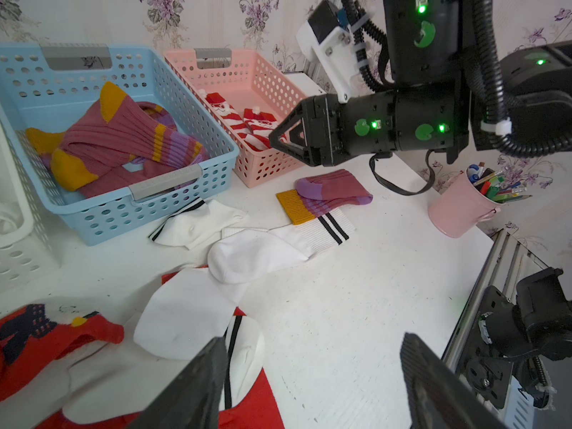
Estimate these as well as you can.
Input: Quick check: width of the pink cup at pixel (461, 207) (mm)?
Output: Maybe 110 mm.
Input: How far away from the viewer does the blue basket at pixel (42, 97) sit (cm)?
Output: Roughly 37.3 cm.
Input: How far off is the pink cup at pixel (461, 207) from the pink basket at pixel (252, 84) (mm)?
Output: Estimated: 553 mm.
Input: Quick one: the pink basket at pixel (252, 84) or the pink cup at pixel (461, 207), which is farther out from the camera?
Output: The more distant is the pink basket.
